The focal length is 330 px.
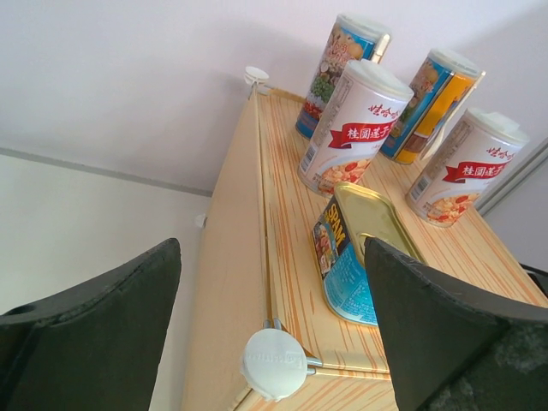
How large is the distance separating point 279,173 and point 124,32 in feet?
1.256

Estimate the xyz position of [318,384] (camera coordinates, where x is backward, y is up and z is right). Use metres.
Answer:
(-0.202, -0.109, 0.025)

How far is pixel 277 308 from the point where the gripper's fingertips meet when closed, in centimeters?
7.0

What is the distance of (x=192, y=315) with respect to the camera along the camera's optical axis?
1.667 feet

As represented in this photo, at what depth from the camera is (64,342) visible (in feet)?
0.224

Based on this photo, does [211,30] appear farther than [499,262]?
Yes

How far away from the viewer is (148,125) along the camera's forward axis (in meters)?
0.626

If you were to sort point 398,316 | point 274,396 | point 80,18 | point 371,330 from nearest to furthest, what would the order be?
point 398,316 → point 274,396 → point 371,330 → point 80,18

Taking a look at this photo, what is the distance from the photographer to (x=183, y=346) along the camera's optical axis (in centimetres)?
47.6

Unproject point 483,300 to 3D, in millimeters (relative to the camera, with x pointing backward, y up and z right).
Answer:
(-79, -22, 49)

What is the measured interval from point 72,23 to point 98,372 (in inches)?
23.06

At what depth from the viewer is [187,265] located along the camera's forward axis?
0.578 metres

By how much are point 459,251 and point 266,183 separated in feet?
0.724

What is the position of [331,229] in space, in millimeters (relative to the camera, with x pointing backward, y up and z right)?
(-245, -17, 40)

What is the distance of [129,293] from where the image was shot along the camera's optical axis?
97mm

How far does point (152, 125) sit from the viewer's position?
2.056ft

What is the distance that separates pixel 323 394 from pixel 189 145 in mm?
552

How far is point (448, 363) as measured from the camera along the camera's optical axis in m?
0.078

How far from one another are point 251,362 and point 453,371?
4.62 inches

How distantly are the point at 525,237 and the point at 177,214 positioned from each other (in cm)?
83.0

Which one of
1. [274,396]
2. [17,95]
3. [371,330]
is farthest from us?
[17,95]

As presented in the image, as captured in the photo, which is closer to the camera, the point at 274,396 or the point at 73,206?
the point at 274,396

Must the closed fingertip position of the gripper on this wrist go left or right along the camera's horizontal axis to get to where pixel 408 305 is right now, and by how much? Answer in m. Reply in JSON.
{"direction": "right", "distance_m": 0.042}

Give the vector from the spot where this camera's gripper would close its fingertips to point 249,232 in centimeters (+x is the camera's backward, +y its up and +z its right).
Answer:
(-13.4, -0.4, -2.1)

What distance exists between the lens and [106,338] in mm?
85

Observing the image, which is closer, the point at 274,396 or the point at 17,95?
the point at 274,396

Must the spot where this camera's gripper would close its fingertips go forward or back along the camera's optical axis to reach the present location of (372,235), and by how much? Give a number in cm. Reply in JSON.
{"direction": "forward", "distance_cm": 7.6}
